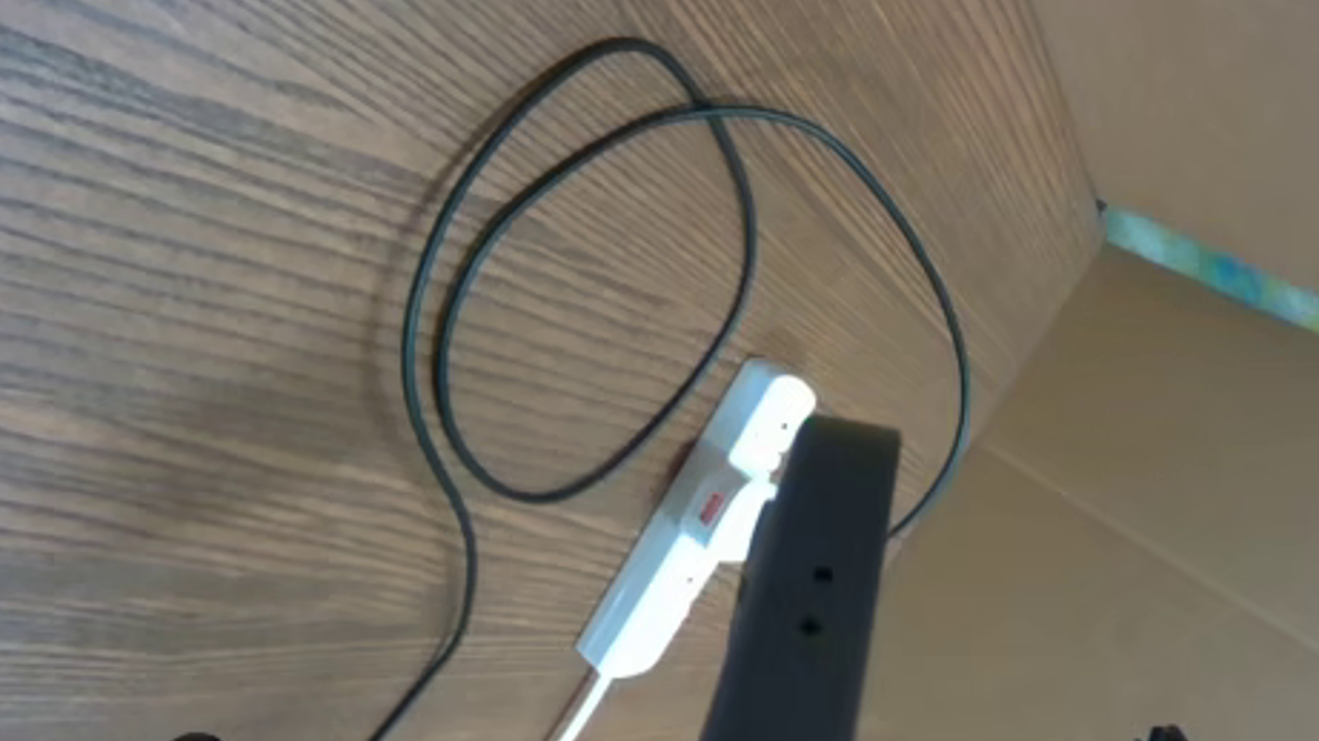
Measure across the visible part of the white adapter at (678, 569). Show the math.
Physical size ~ 20.9 cm
Edge pixels: (615, 676), (793, 376)
Size in the image = sqrt((793 - 615)**2 + (676 - 376)**2) = 349 px
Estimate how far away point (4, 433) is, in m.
0.269
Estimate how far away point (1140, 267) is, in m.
0.821
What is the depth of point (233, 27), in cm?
25.5
